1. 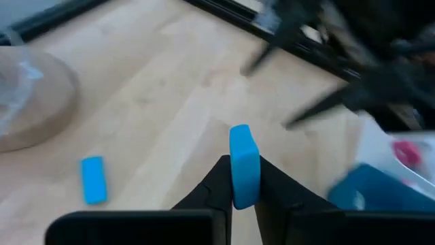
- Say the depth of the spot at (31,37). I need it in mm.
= 332
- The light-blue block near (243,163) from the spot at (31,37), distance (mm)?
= 415
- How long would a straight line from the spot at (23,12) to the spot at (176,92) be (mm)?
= 268
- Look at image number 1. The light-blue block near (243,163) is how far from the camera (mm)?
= 80
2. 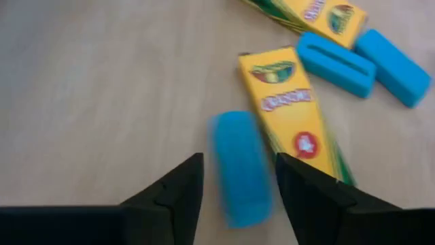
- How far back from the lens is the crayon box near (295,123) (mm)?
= 122
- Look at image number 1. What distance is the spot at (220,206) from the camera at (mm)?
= 60
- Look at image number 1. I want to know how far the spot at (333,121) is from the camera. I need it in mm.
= 419
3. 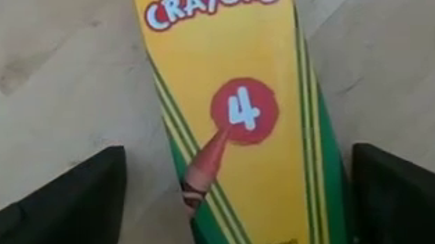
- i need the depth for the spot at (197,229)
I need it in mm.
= 95
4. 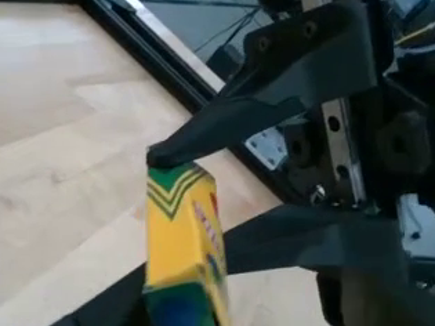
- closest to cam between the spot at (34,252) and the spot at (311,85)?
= spot at (311,85)
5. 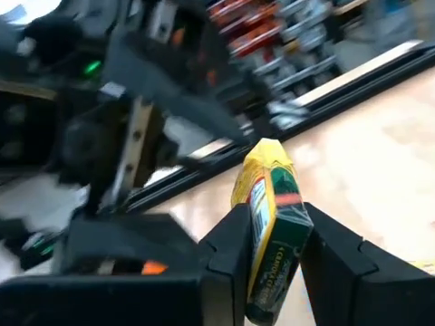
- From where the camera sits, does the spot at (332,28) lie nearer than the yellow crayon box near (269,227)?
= No
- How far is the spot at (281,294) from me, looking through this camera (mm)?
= 80
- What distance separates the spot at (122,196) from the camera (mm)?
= 178
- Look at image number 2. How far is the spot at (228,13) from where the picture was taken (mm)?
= 157
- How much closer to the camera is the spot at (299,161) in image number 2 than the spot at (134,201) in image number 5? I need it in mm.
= 561
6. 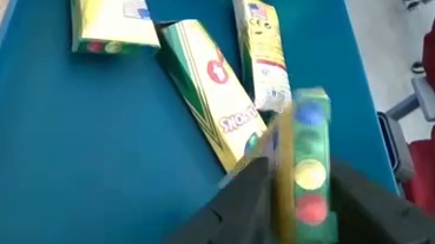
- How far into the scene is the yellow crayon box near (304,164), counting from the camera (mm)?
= 84
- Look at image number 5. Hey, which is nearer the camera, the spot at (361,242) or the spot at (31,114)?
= spot at (361,242)
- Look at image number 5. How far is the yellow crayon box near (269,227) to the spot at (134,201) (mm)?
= 613
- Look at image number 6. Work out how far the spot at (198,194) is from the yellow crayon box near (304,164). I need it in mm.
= 121
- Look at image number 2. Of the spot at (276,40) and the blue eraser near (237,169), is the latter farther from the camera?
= No
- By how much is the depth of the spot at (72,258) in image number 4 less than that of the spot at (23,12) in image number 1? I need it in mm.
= 46
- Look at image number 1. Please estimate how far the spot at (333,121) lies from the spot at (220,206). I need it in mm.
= 421
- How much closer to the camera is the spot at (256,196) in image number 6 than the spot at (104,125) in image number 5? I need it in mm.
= 86
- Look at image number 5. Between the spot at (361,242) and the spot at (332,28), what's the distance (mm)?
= 2265
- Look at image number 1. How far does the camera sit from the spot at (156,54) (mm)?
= 392
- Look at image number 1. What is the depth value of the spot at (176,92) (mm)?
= 356
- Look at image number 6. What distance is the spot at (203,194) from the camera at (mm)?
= 201
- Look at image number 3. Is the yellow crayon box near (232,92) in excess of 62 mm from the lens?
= Yes
